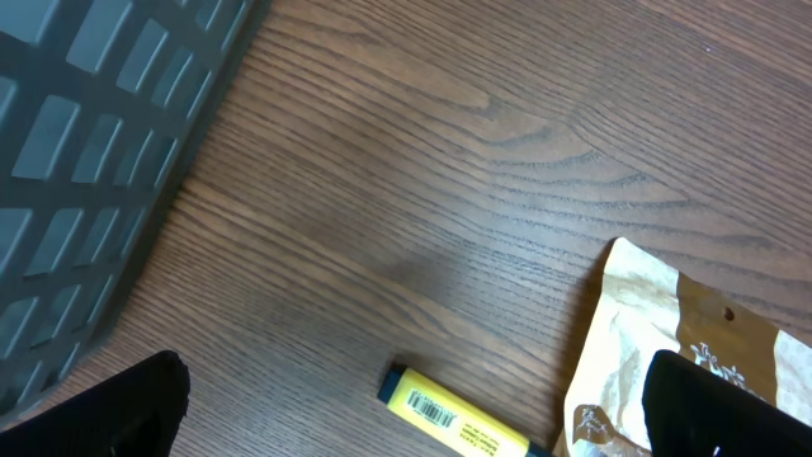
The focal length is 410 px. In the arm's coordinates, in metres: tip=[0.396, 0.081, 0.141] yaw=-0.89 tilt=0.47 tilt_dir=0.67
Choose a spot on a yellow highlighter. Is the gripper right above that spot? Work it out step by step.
Yellow highlighter: pixel (415, 397)
Where the gripper would land: (404, 291)
Error right in the picture ≈ 0.007 m
Error up in the picture ≈ -0.056 m
Picture right, in the arm's axes = (cos(yaw), sin(yaw)) = (cos(-0.89), sin(-0.89)) = (0.629, -0.777)
Picture up, in the arm's axes = (-sin(yaw), cos(yaw)) = (0.777, 0.629)
Move = error right × picture right + error up × picture up = 0.007 × (0.629, -0.777) + (-0.056) × (0.777, 0.629) = (-0.039, -0.041) m
New position = tip + move = (0.396, 0.081) + (-0.039, -0.041) = (0.357, 0.040) m
Length of the move = √((-0.039)² + (-0.041)²) = 0.057 m
Lined up (within 0.02 m)? 0.057 ≥ 0.02, so no
